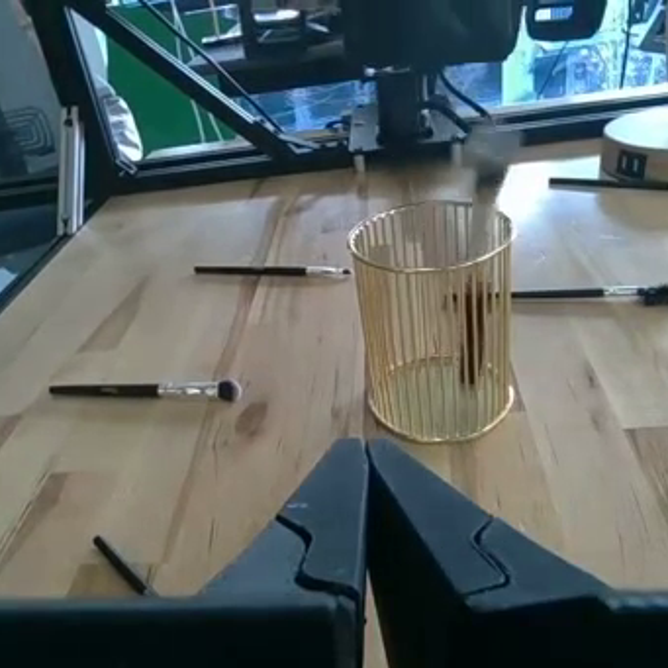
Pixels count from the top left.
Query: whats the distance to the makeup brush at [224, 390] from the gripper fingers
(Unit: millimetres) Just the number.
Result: 292
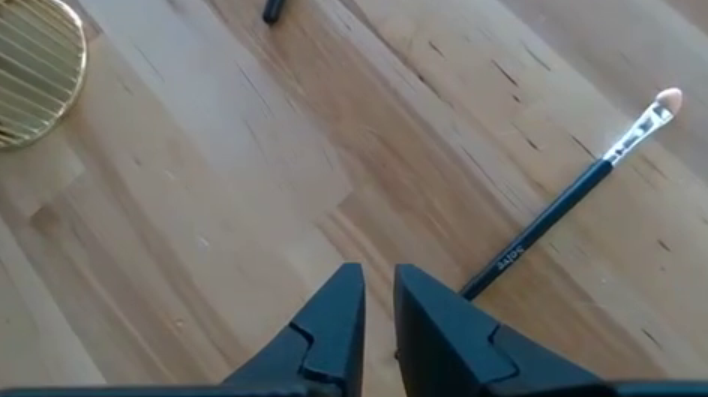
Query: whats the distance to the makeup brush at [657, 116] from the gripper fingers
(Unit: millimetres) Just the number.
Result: 141
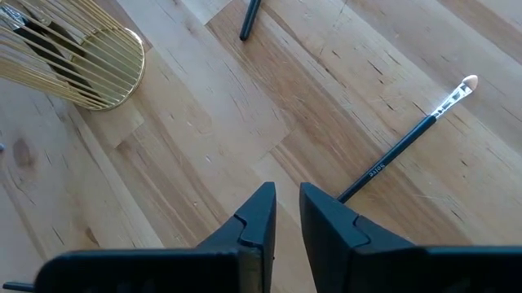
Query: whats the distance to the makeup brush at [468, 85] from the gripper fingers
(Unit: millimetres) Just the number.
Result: 152
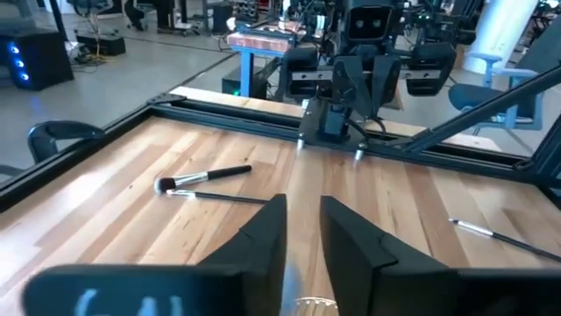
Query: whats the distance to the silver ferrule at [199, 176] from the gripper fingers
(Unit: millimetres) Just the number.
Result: 329
